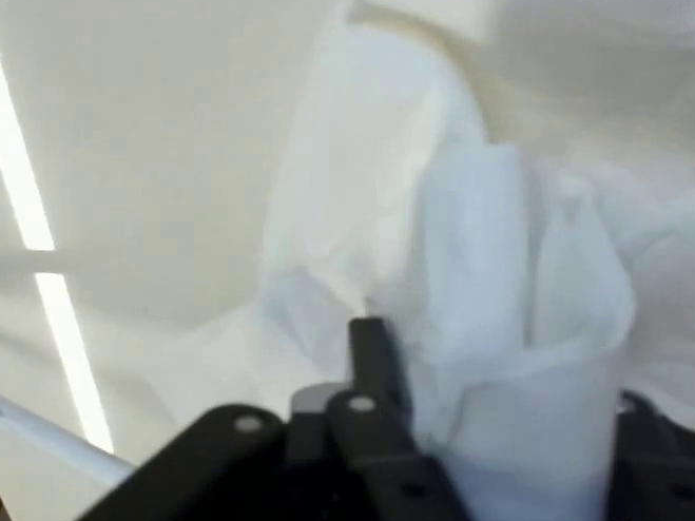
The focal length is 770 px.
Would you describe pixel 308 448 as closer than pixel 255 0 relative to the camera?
Yes

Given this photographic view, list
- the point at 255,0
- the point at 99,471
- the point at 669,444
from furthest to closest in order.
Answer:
1. the point at 99,471
2. the point at 255,0
3. the point at 669,444

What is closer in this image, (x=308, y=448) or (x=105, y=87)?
(x=308, y=448)

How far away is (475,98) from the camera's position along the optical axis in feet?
0.57

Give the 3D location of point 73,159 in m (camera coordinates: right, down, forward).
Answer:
(-0.078, -0.028, 0.215)

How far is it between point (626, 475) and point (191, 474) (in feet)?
0.19

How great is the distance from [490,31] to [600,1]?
0.073 feet

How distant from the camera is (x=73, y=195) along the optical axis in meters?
0.22

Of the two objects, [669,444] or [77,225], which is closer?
[669,444]

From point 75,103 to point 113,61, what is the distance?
0.058 feet

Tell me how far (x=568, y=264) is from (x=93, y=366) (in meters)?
0.20

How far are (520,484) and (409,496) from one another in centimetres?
2.6

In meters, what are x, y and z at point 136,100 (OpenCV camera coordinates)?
(-0.056, -0.042, 0.202)

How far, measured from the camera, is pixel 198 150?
0.21 m

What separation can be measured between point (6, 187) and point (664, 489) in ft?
0.64

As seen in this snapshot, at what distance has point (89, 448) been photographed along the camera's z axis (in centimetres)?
22.8

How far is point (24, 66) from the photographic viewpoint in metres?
0.20

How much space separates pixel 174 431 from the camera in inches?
11.69

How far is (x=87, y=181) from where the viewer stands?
0.721 feet

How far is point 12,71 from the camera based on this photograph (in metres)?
0.20

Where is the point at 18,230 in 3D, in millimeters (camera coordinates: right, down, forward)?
(-102, -9, 234)

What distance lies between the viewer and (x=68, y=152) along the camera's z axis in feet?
0.70

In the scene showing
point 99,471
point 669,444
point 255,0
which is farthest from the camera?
point 99,471
